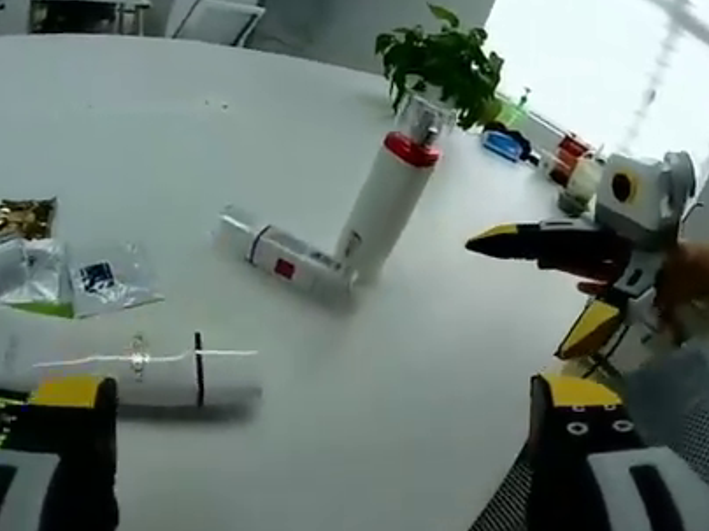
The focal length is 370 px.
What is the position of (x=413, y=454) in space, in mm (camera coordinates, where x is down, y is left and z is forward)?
(125, -40, 219)

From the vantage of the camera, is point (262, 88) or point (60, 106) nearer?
point (60, 106)

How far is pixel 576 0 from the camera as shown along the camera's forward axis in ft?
5.306

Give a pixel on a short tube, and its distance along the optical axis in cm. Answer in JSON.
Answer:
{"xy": [285, 254], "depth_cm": 28.2}

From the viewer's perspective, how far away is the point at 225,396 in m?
0.181

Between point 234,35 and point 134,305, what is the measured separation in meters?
1.392

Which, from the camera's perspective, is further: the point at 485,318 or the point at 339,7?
the point at 339,7

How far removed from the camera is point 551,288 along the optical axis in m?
0.492

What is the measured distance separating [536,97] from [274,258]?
7.948 ft

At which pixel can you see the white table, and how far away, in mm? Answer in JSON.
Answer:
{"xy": [157, 128], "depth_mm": 405}

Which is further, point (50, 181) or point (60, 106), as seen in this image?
point (60, 106)

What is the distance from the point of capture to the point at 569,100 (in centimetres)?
191.6

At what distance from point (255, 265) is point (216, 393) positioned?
5.47 inches

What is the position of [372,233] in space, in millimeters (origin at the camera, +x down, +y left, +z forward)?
(-25, -15, 300)

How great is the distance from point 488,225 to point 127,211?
20.16 inches

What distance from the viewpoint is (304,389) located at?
0.751 feet

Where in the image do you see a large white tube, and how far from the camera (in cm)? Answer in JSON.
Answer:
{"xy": [104, 365], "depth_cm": 15.3}

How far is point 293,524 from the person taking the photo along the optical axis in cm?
15.8

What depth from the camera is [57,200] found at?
0.243 meters

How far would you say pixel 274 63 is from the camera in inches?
38.07
